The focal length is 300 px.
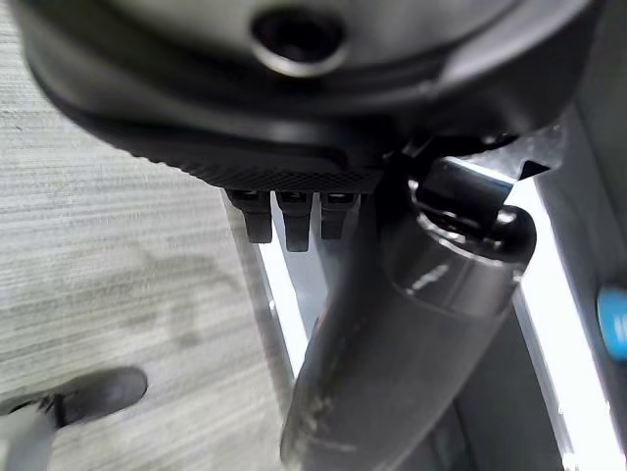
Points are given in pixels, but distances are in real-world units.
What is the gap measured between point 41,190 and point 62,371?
30.5 centimetres

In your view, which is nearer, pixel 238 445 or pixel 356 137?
pixel 356 137

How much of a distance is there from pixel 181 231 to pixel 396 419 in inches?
23.35

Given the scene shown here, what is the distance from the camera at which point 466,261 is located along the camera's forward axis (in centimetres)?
7.5

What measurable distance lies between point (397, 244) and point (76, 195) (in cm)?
65.0

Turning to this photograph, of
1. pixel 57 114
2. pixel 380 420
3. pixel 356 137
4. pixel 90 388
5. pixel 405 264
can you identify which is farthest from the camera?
pixel 57 114

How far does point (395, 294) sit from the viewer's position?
0.283 feet

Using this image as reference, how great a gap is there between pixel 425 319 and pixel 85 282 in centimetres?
62.0

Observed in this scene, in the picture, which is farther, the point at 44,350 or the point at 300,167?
the point at 44,350

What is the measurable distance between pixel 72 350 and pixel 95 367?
0.046 meters

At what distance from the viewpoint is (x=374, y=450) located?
0.112 metres

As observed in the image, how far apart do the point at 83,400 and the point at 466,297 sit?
23.25 inches

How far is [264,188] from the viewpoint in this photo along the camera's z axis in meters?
0.091

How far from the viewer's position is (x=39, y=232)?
0.495m

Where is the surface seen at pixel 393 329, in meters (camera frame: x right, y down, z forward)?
(0.020, 0.025, 0.090)

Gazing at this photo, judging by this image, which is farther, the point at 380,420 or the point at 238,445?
the point at 238,445

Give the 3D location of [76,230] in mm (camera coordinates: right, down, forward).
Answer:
(-439, -28, 519)

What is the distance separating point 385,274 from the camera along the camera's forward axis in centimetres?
8.7

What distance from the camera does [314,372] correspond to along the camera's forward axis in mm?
115

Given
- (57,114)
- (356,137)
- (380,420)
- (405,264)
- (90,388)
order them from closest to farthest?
(356,137) → (405,264) → (380,420) → (90,388) → (57,114)

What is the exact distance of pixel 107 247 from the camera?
1.754 feet

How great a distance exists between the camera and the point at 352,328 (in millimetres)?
100

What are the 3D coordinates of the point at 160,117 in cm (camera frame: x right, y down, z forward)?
(-3.2, -2.5, 5.7)
